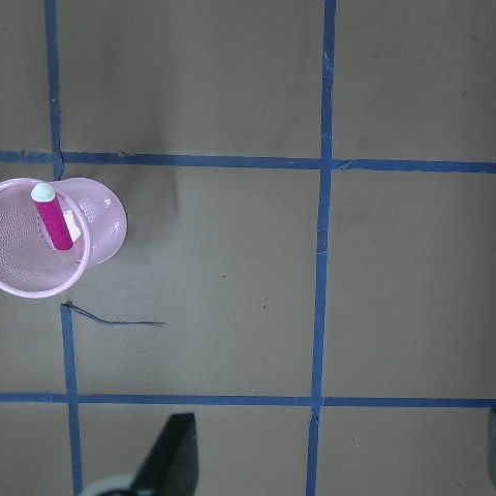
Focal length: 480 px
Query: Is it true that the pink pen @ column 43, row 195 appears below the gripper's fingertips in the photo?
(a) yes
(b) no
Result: (b) no
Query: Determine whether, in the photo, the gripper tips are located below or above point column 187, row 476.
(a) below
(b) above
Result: (b) above
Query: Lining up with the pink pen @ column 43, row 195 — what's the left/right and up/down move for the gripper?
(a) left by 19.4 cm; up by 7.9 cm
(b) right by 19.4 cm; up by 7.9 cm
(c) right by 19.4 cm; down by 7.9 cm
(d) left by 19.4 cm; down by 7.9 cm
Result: (a) left by 19.4 cm; up by 7.9 cm
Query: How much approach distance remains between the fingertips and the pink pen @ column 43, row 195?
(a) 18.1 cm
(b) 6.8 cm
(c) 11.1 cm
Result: (a) 18.1 cm
